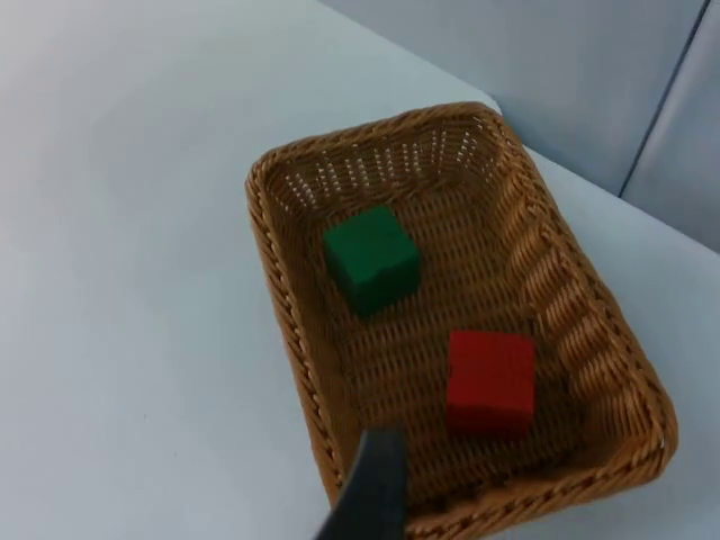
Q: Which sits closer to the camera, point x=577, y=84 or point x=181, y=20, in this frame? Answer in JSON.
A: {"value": "point x=577, y=84"}
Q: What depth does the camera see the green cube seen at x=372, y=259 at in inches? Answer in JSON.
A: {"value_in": 17.4}
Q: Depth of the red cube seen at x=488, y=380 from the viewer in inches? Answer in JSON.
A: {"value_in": 15.6}
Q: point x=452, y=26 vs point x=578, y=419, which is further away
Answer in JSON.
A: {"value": "point x=452, y=26"}
